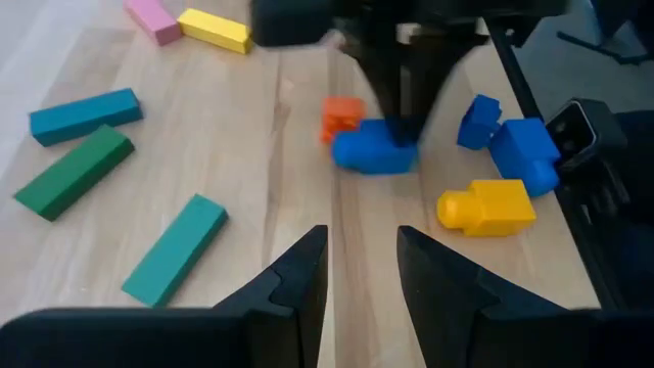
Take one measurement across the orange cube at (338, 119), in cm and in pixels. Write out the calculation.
Real size: about 3.0 cm
Endpoints: (321, 119), (359, 121)
Size in pixels = sqrt((359 - 321)^2 + (121 - 119)^2) = 38 px
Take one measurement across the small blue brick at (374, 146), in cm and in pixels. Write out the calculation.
Real size: about 6.2 cm
Endpoints: (331, 146), (416, 146)
Size in pixels = 416 - 331 = 85 px
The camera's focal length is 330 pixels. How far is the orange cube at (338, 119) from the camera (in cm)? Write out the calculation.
Depth = focal length * real size / size in pixels = 330 * 3.0 / 38 = 26.1 cm
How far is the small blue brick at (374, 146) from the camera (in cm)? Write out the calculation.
Depth = focal length * real size / size in pixels = 330 * 6.2 / 85 = 24.1 cm
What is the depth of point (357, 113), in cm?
24.5
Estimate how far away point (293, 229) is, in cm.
23.2
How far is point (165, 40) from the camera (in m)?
0.313
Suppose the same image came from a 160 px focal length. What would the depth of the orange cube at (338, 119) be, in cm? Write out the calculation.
Depth = focal length * real size / size in pixels = 160 * 3.0 / 38 = 12.6 cm
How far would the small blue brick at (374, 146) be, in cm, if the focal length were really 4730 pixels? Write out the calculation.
Depth = focal length * real size / size in pixels = 4730 * 6.2 / 85 = 345.0 cm
